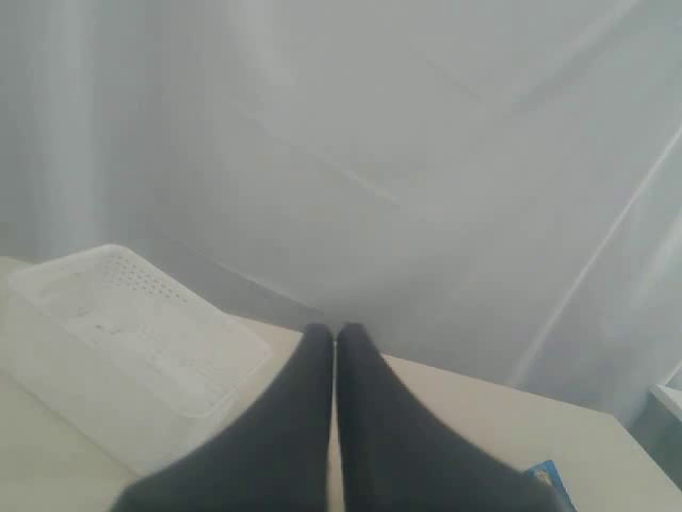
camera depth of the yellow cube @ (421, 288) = not found
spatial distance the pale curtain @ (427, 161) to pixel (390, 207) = 117 mm
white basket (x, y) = (128, 330)
